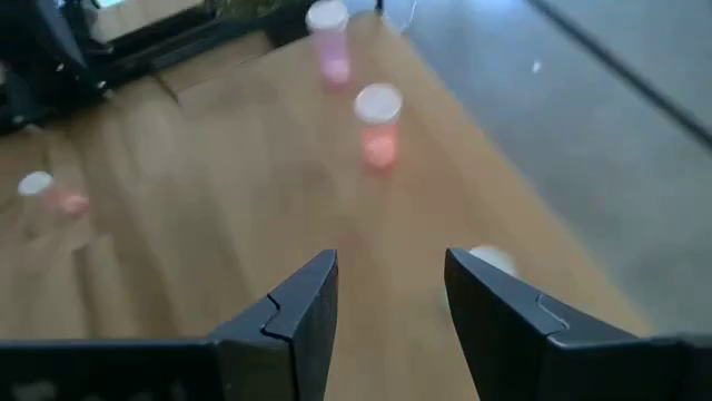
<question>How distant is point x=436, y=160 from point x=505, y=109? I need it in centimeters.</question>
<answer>136.5</answer>
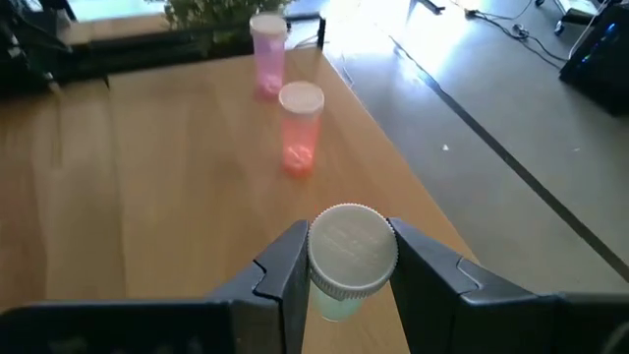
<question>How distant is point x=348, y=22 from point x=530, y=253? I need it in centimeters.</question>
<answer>196.5</answer>
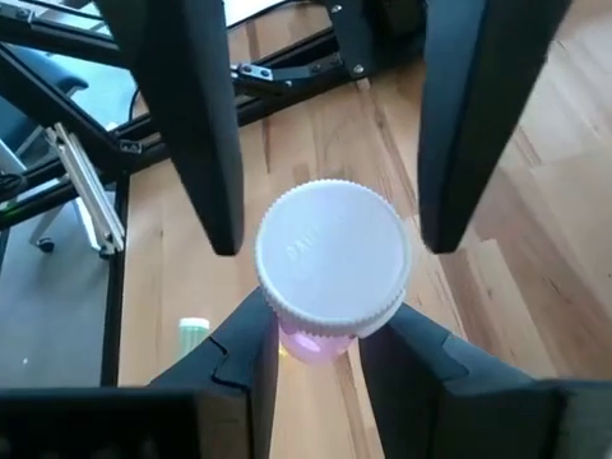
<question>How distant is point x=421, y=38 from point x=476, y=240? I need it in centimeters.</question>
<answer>22.2</answer>
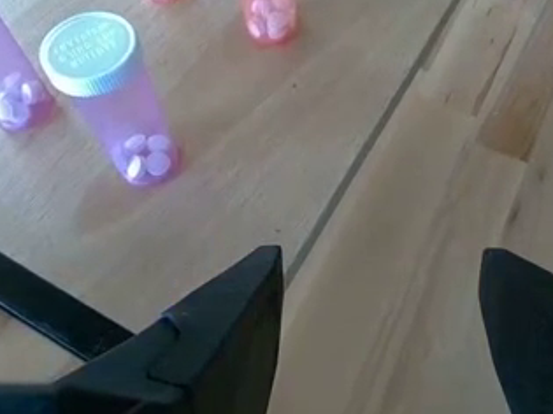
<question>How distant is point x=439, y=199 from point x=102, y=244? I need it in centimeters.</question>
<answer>22.7</answer>
